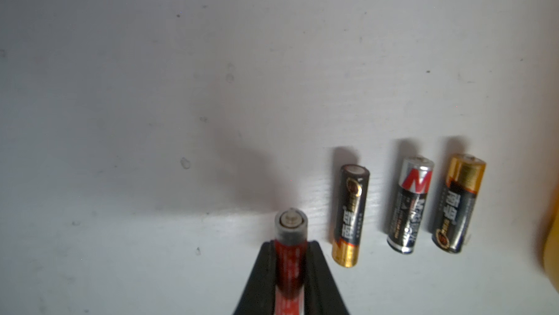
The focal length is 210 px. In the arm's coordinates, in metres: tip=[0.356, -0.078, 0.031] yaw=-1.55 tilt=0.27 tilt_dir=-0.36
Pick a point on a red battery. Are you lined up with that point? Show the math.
Red battery: pixel (291, 227)
Going straight down, the gripper lands at: (291, 250)
Offset right in the picture ≈ -0.002 m
Offset up in the picture ≈ 0.019 m
Picture right, in the arm's axes = (cos(yaw), sin(yaw)) = (cos(-1.55), sin(-1.55)) = (0.021, -1.000)
Picture up, in the arm's axes = (-sin(yaw), cos(yaw)) = (1.000, 0.021)
Move = offset right × picture right + offset up × picture up = -0.002 × (0.021, -1.000) + 0.019 × (1.000, 0.021) = (0.019, 0.002) m
Goal = tip + move = (0.356, -0.078) + (0.019, 0.002) = (0.375, -0.076) m
Length of the move = √(0.019² + 0.002²) = 0.019 m
Lined up (within 0.02 m)? 0.019 < 0.02, so yes
